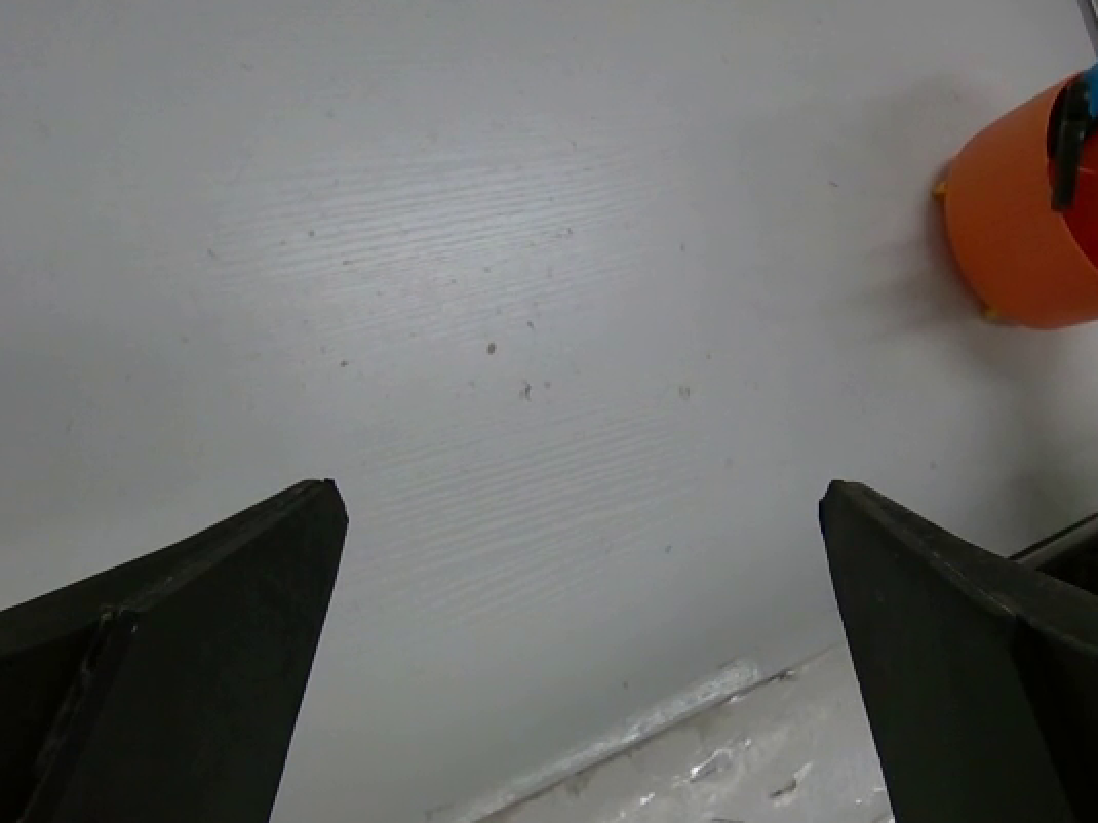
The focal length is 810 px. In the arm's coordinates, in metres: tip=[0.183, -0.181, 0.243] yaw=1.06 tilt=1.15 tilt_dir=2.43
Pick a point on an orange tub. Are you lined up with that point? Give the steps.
Orange tub: at (1047, 269)
Where the gripper would land, going straight down: (393, 553)
Offset right in the picture ≈ 0.352 m
Offset up in the picture ≈ 0.163 m
Picture right, in the arm's axes = (cos(yaw), sin(yaw)) = (cos(1.06), sin(1.06)) = (0.489, 0.872)
Picture up, in the arm's axes = (-sin(yaw), cos(yaw)) = (-0.872, 0.489)
Move = offset right × picture right + offset up × picture up = 0.352 × (0.489, 0.872) + 0.163 × (-0.872, 0.489) = (0.030, 0.387) m
Goal = tip + move = (0.183, -0.181) + (0.030, 0.387) = (0.213, 0.206) m
Length of the move = √(0.030² + 0.387²) = 0.388 m
Lined up (within 0.02 m)? 0.388 ≥ 0.02, so no
